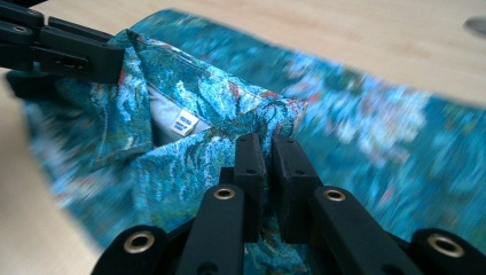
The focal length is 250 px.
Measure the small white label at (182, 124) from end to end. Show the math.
Physical size ≈ 1.5 cm
Endpoints: (177, 133), (191, 113)
Apparent size = √((191 − 177)² + (133 − 113)²) = 24 px
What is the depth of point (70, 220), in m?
0.16
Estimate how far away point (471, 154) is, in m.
0.16
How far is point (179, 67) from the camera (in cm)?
16.3
